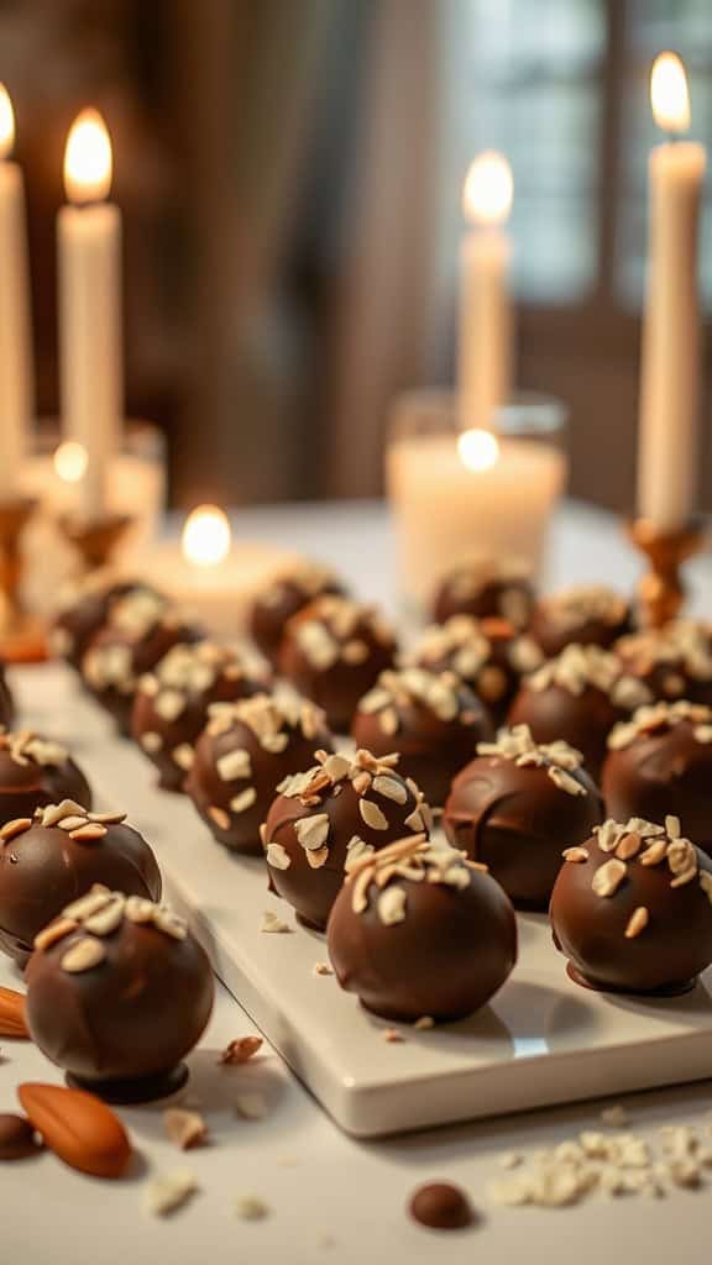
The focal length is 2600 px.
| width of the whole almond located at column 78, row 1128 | 1.1 centimeters |
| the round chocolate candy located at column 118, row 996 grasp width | 3.1 centimeters |
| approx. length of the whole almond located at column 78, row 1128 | 2.2 centimeters |
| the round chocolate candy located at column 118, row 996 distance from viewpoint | 43.0 centimeters |
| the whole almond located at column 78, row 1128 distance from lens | 42.5 centimeters |
